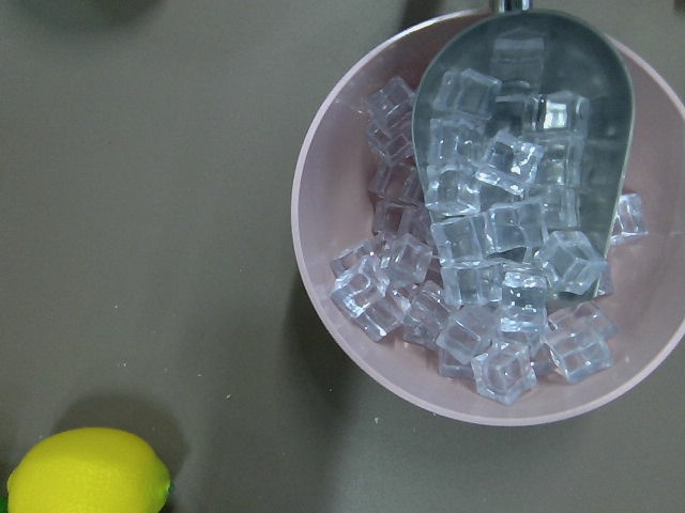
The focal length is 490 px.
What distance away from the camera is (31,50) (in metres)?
0.356

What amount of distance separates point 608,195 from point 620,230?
48 millimetres

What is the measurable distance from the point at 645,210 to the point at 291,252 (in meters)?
0.214

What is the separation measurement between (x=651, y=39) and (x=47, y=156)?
16.89 inches

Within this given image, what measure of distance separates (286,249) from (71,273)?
150 millimetres

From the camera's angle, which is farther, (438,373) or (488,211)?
(438,373)

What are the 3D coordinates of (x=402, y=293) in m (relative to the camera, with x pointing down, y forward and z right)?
(0.022, 0.278, 0.033)

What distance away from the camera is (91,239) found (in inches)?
13.51

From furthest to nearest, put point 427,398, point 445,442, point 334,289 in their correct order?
1. point 445,442
2. point 334,289
3. point 427,398

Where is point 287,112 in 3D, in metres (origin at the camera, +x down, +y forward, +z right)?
(-0.099, 0.345, -0.039)

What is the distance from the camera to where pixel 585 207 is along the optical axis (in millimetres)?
246

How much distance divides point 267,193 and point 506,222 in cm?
16.8

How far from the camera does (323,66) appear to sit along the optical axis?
0.347 metres

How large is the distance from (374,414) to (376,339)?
0.261 ft

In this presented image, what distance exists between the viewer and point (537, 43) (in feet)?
0.777

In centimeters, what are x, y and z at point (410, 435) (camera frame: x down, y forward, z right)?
(11.8, 32.4, 4.4)

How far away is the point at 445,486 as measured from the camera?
0.320 metres

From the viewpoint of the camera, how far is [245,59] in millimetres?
349

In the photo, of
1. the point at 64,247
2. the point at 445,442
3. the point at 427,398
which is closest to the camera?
the point at 427,398

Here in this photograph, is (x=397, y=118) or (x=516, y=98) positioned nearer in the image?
(x=516, y=98)

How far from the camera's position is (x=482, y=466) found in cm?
32.0

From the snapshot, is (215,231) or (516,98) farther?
(215,231)

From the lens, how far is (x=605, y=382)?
0.238m
